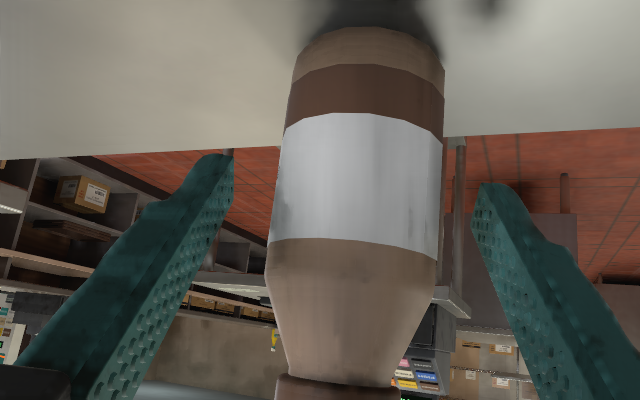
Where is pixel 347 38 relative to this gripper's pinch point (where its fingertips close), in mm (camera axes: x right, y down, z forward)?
(-3, -45, -20)

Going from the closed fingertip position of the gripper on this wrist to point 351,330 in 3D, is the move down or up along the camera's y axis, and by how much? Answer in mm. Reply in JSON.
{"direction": "down", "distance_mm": 37}

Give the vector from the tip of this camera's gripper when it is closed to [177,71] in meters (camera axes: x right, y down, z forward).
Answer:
(-0.065, -0.046, 0.021)

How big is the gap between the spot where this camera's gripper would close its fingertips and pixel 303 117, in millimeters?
34

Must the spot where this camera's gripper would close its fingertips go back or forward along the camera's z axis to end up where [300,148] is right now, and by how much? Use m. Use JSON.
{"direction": "back", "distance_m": 0.024}

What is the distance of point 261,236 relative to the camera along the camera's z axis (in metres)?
5.457

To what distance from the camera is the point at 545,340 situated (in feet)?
0.342

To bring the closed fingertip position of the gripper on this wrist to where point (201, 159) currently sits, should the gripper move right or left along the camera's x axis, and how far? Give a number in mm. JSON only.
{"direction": "left", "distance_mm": 49}

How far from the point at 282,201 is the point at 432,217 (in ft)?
0.143

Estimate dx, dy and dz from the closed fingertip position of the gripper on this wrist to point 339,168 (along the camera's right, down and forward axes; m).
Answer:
(-0.006, -0.006, -0.032)

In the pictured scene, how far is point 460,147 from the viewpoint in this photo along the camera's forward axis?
1926 millimetres

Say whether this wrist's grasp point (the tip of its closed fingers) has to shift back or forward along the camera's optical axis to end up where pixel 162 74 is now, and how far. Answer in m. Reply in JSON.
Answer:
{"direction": "forward", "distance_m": 0.025}

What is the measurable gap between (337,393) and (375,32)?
3.99 inches

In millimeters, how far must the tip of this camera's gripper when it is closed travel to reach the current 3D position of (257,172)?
3197

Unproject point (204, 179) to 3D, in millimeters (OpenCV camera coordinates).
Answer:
(-34, -6, 146)

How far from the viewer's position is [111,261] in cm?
10.6

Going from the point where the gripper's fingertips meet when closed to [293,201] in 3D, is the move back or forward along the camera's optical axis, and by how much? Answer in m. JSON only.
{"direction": "back", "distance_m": 0.028}

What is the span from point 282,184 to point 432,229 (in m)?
0.046

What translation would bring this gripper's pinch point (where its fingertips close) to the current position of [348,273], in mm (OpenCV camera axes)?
(-4, 22, -41)

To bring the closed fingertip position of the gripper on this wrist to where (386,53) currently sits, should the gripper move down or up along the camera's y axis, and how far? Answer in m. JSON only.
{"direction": "up", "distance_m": 0.040}
